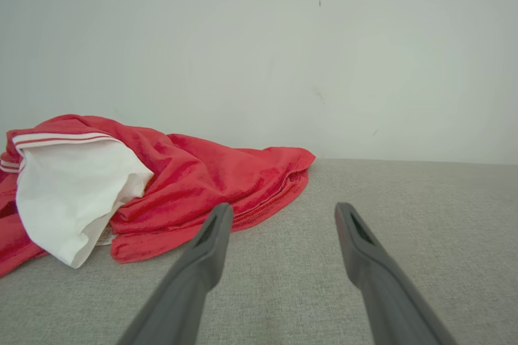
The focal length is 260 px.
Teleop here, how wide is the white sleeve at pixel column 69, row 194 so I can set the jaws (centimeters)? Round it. ~10 cm
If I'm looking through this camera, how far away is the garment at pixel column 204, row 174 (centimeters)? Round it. ~27 cm
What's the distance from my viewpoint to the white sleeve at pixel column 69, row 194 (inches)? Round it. ~9 in
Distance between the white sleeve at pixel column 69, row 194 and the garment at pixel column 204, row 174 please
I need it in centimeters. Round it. ~12 cm
